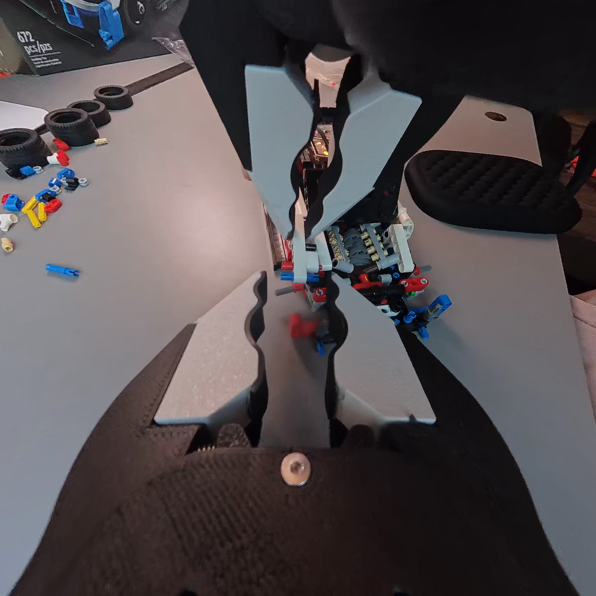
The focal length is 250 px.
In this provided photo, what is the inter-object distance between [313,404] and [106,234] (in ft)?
0.741

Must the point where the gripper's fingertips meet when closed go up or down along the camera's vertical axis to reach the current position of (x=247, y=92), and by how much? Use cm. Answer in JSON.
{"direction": "up", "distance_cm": 5.8}

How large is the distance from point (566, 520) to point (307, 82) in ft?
0.827

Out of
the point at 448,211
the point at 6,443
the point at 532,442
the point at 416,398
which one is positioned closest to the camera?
the point at 416,398

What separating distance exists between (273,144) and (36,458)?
0.199 metres

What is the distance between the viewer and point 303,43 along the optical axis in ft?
0.263

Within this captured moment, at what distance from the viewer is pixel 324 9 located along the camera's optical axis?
0.066 metres

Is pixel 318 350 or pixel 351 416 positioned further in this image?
pixel 318 350

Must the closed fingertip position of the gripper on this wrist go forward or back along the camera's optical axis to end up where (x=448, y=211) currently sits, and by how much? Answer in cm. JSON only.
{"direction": "forward", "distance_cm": 10.8}

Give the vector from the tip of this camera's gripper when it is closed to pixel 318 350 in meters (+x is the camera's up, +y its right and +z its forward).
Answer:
(-0.051, 0.015, 0.021)

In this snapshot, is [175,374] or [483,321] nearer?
[175,374]

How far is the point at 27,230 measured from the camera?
0.706 feet

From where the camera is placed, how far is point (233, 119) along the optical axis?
9.6 cm

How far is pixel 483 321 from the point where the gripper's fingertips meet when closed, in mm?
164

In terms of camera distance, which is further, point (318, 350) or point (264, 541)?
point (318, 350)

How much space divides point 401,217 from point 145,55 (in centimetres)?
57.1

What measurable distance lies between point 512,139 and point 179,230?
1.655ft

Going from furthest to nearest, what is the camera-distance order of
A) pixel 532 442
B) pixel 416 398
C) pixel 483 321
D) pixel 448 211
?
pixel 448 211, pixel 483 321, pixel 532 442, pixel 416 398

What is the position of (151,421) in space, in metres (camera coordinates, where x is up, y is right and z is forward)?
(-0.031, -0.037, 0.062)

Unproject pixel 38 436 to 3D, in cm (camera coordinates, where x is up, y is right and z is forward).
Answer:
(-7.7, -14.3, 13.8)

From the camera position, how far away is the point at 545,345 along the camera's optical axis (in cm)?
19.6

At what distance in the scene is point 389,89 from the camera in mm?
88

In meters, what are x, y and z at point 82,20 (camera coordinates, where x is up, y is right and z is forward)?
(0.413, -0.322, 0.373)

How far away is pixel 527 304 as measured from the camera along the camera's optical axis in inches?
8.53

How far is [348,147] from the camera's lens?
0.349 feet

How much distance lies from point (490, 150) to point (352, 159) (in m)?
0.390

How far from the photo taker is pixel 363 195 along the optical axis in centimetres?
12.8
